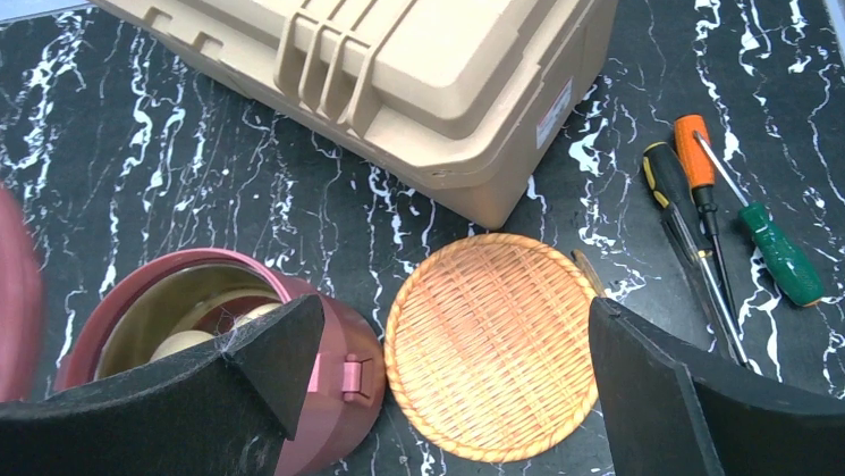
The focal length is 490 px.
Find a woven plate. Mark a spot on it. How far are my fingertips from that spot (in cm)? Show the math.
Where the fingertips would meet: at (451, 307), depth ~ 14.9 cm
Woven plate: at (488, 347), depth ~ 40.1 cm
Ahead = object depth - fingertip depth = 40.1 - 14.9 = 25.2 cm
Right of the fingertips ~ 1.7 cm
Down from the fingertips ~ 6.2 cm
Straight-line distance = sqrt(ahead**2 + right**2 + down**2) = sqrt(25.2**2 + 1.7**2 + 6.2**2) = 26.0 cm
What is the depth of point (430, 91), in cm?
23.8
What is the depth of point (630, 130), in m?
0.447
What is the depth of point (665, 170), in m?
0.404
